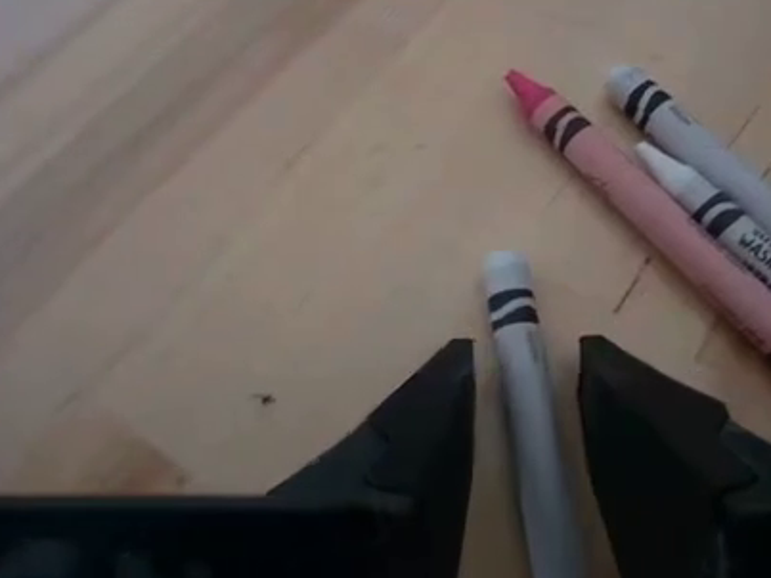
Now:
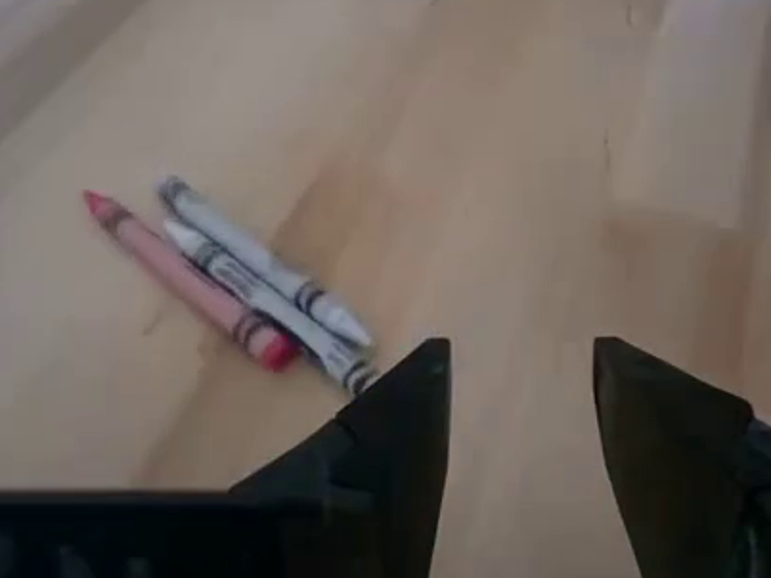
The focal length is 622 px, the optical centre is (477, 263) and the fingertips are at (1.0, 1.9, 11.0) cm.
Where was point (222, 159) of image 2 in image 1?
[699, 60]
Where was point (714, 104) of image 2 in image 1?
out of view
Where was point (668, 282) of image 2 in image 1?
out of view
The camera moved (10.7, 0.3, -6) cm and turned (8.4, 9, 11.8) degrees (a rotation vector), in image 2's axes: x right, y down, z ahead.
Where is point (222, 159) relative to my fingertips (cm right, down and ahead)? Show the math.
In image 1: (699, 60)
Lens distortion: small
With the camera's turn undone = (699, 60) rotated by (-8.4, -9, -11.8) degrees = (555, 134)
Disparity in x = 555 - 222 = 333 px
Pixels from centre = 555 - 477 = 78 px
Depth = (focal length * move right - pixels from centre * move ahead) / disparity = (622 * 10.7 - 78 * (-6)) / 333 = (6655.4 - (-468)) / 333 = 7123.4 / 333 = 21.4 cm
Right of the camera = (x - centre x) * depth / focal length = (222 - 477) * 21.4 / 622 = -8.8 cm
Down from the camera = (y - centre y) * depth / focal length = (159 - 263) * 21.4 / 622 = -3.6 cm
From the fingertips = (right, down, depth) - fingertips = (-8.8, -3.6, 21.4) - (1.0, 1.9, 11.0) = (-9.8, -5.5, 10.4) cm
Between the fingers? no
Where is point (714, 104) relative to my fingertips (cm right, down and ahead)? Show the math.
In image 1: out of view, so can't triangulate
Depth: about 22.6 cm
Right of the camera = (x - centre x) * depth / focal length = (714 - 477) * 22.6 / 622 = 8.6 cm
Down from the camera = (y - centre y) * depth / focal length = (104 - 263) * 22.6 / 622 = -5.8 cm
From the fingertips = (right, down, depth) - fingertips = (8.6, -5.8, 22.6) - (1.0, 1.9, 11.0) = (7.6, -7.7, 11.6) cm
Between the fingers? no
